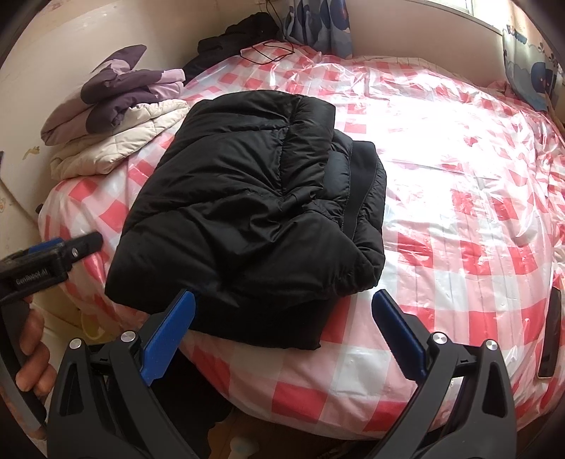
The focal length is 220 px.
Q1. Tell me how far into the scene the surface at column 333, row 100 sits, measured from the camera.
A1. The surface at column 333, row 100 lies at roughly 0.496 m from the camera.

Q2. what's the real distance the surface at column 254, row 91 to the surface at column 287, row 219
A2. The direct distance between the surface at column 254, row 91 and the surface at column 287, row 219 works out to 0.192 m.

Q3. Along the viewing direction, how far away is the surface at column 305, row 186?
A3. The z-distance from the camera to the surface at column 305, row 186 is 0.189 m.

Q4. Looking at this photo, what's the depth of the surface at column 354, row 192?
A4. From the lens, the surface at column 354, row 192 is about 0.240 m away.

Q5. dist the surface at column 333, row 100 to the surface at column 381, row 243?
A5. The distance of the surface at column 333, row 100 from the surface at column 381, row 243 is about 0.475 m.

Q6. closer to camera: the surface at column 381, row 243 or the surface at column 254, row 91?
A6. Checking the surface at column 381, row 243 against the surface at column 254, row 91, the one with less depth is the surface at column 381, row 243.

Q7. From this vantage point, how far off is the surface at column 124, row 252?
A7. Looking through the camera, the surface at column 124, row 252 is about 0.159 m away.

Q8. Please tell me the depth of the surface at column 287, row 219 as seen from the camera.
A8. The distance between the camera and the surface at column 287, row 219 comes out to 0.166 m.

